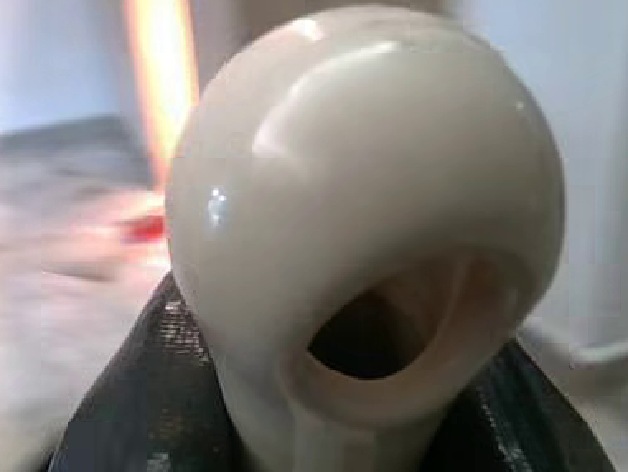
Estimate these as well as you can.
Depth reading at the spot at pixel x=526, y=383, in centimeters?
6.9 centimeters

Camera-to-spot at pixel x=328, y=449 range, in centimeters?
6.0 centimeters

Is the spot at pixel x=229, y=319 less than 3 centimeters from the camera? (Y/N)
N

What depth does the camera see the spot at pixel x=419, y=448 at, in centimeters?
6.5 centimeters

The spot at pixel x=271, y=415 — depth, in centimeters?
5.6 centimeters

I want to know how far the spot at pixel x=328, y=449 is from the spot at pixel x=229, y=319. Use centimeters.
1.6 centimeters

Estimate depth: the spot at pixel x=411, y=449. Use centimeters.
6.5 centimeters

